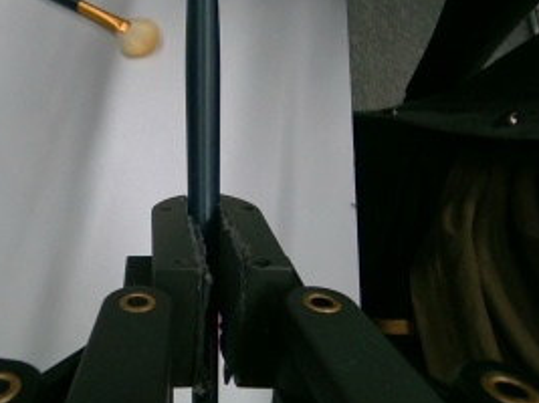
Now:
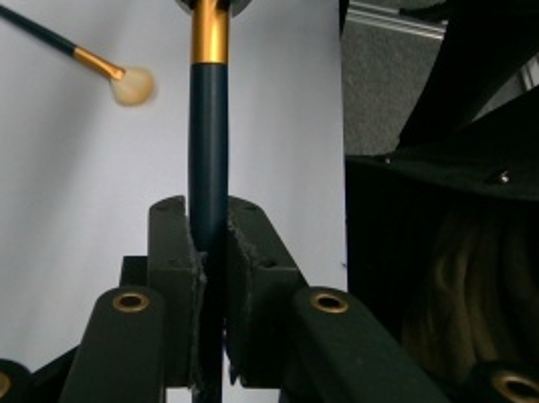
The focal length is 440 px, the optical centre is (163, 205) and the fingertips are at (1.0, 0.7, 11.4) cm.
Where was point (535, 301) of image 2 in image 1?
out of view
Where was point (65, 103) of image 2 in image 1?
[72, 58]
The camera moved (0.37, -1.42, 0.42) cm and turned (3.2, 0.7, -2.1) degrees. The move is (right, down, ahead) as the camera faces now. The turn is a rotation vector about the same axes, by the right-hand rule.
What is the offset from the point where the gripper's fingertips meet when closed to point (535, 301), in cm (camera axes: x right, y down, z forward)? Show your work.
Same point in image 1: out of view, so can't triangulate
Estimated depth ≈ 25.8 cm
Right of the camera ≈ 22.1 cm
Down from the camera ≈ 5.7 cm
Offset = (right, down, depth) − fingertips = (22.1, 5.7, 25.8) − (1.0, 0.7, 11.4) = (21.1, 5.0, 14.4) cm
Would closing now pinch that exact spot? no
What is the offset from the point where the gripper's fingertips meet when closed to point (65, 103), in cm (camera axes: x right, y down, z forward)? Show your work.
Same point in image 1: (72, 58)
Lens distortion: small
With the camera's turn undone = (72, 58) rotated by (-3.2, -0.7, 2.1) degrees = (73, 81)
Disparity in y = 81 − 103 = -22 px
Pixels from centre = 81 − 205 = -124 px
Depth = (focal length × move down − pixels from centre × move ahead) / disparity = (440 × (-1.42) − (-124) × 0.42) / (-22) = (-624.8 − (-52.08)) / (-22) = -572.72 / (-22) = 26.0 cm
Right of the camera = (x − centre x) × depth / focal length = (65 − 163) × 26.0 / 440 = -5.8 cm
Down from the camera = (y − centre y) × depth / focal length = (103 − 205) × 26.0 / 440 = -6.0 cm
Offset = (right, down, depth) − fingertips = (-5.8, -6.0, 26.0) − (1.0, 0.7, 11.4) = (-6.8, -6.7, 14.6) cm
Would closing now pinch that exact spot? no
